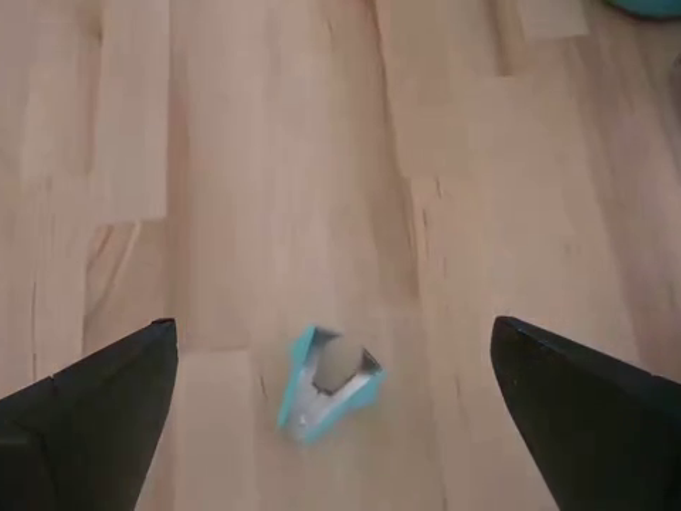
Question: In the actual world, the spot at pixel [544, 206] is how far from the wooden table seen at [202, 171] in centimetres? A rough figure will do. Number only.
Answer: 20

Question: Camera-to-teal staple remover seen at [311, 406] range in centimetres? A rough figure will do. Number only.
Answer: 22

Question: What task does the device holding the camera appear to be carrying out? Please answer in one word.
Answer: Grasping

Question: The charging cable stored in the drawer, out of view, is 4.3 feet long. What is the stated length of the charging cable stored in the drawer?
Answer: The charging cable is stated to be 4.3 feet long.

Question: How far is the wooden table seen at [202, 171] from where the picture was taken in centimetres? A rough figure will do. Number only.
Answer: 27

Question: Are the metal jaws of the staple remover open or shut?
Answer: The metal jaws of the staple remover are open.

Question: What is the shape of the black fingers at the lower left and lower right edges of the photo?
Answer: Angular and tapered

